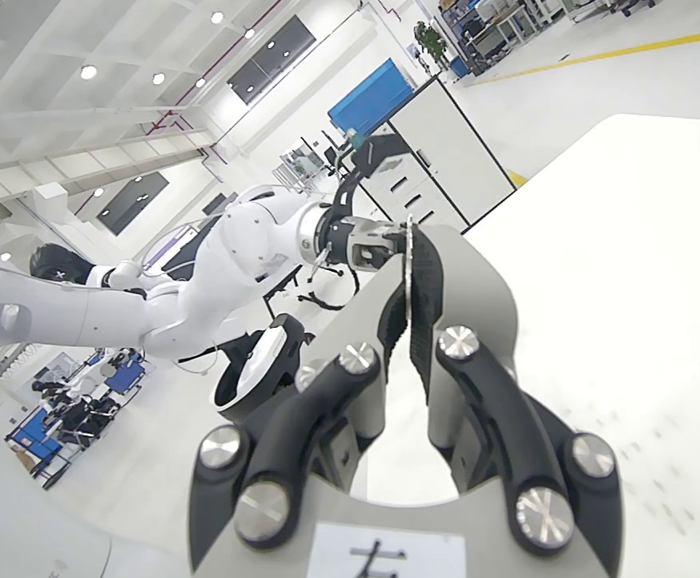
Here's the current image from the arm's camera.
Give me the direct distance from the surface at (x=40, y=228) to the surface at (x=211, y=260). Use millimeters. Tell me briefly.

roughly 6313 mm

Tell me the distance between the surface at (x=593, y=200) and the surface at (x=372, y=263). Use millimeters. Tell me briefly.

Approximately 331 mm.

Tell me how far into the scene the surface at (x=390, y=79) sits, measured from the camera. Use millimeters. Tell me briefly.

It's 1822 mm away.

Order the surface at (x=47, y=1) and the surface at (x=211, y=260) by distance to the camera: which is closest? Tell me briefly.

the surface at (x=211, y=260)

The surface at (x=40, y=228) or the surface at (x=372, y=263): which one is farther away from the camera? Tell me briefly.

Probably the surface at (x=40, y=228).

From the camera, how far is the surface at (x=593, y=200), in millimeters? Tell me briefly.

Depth: 475 mm.

